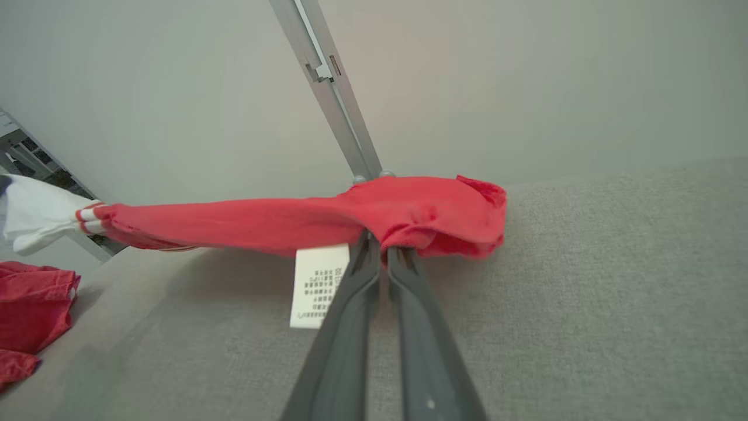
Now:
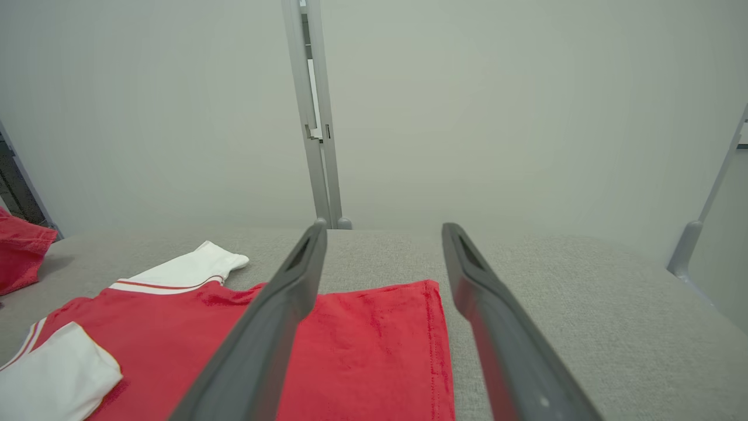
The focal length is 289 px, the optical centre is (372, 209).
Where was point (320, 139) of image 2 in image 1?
[330, 77]
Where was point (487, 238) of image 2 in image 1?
[595, 197]
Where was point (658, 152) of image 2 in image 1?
out of view
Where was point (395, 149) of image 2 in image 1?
[431, 65]
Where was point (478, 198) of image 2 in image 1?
[567, 106]
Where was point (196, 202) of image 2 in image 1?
[230, 182]
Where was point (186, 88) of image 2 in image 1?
[167, 60]
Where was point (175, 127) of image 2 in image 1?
[177, 110]
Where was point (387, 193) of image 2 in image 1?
[431, 128]
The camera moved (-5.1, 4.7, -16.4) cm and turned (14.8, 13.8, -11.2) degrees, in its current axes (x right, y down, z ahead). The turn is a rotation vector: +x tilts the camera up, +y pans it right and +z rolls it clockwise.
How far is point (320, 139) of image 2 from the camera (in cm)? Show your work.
Match in image 1: (330, 77)
Lens distortion: small
Corrected for the turn = (330, 77) rotated by (-14.8, -13.8, 11.2) degrees = (281, 143)
Parallax in x = 281 - 320 = -39 px
Pixels from centre = 281 - 372 = -91 px
Depth = (focal length * move right - pixels from centre * move ahead) / parallax = (289 * (-5.1) - (-91) * (-16.4)) / (-39) = (-1473.9 - 1492.4) / (-39) = -2966.3 / (-39) = 76.1 cm
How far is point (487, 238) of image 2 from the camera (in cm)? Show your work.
Match in image 1: (595, 197)
Lens distortion: small
Corrected for the turn = (595, 197) rotated by (-14.8, -13.8, 11.2) degrees = (497, 302)
Parallax in y = 302 - 238 = 64 px
Pixels from centre = 302 - 209 = 93 px
Depth = (focal length * move down - pixels from centre * move ahead) / parallax = (289 * 4.7 - 93 * (-16.4)) / 64 = (1358.3 - (-1525.2)) / 64 = 2883.5 / 64 = 45.1 cm
